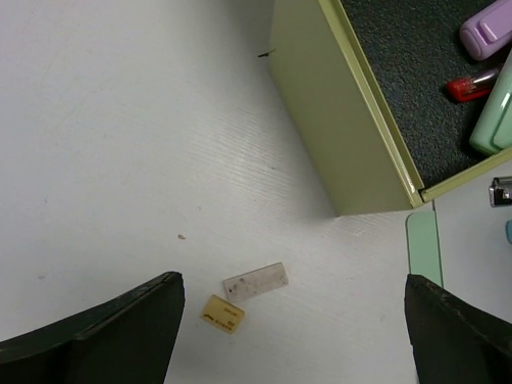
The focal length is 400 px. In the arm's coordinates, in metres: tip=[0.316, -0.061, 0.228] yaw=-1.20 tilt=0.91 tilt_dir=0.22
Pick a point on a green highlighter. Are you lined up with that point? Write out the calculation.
Green highlighter: at (510, 103)
Spot straight below the gripper: (256, 259)
Gap right in the image ≈ 0.122 m
Gap up in the image ≈ 0.089 m
Image right, in the arm's axes = (cos(yaw), sin(yaw)) = (cos(-1.20), sin(-1.20)) = (0.362, -0.932)
Image up, in the arm's axes = (-sin(yaw), cos(yaw)) = (0.932, 0.362)
Move = gap right · image right + gap up · image up = 0.122 · (0.362, -0.932) + 0.089 · (0.932, 0.362) = (0.127, -0.081) m
Target = tip + move = (0.316, -0.061) + (0.127, -0.081) = (0.443, -0.142) m
Length of the move = √(0.127² + (-0.081)²) = 0.151 m
Lined up (within 0.02 m)? 0.151 ≥ 0.02, so no
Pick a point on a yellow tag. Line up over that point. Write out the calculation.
Yellow tag: at (219, 313)
Spot straight below the gripper: (256, 259)
Gap right in the image ≈ -0.032 m
Gap up in the image ≈ -0.046 m
Image right, in the arm's axes = (cos(yaw), sin(yaw)) = (cos(-1.20), sin(-1.20)) = (0.362, -0.932)
Image up, in the arm's axes = (-sin(yaw), cos(yaw)) = (0.932, 0.362)
Move = gap right · image right + gap up · image up = -0.032 · (0.362, -0.932) + (-0.046) · (0.932, 0.362) = (-0.054, 0.013) m
Target = tip + move = (0.316, -0.061) + (-0.054, 0.013) = (0.262, -0.048) m
Length of the move = √((-0.054)² + 0.013²) = 0.056 m
Already lined up (within 0.02 m)? 0.056 ≥ 0.02, so no
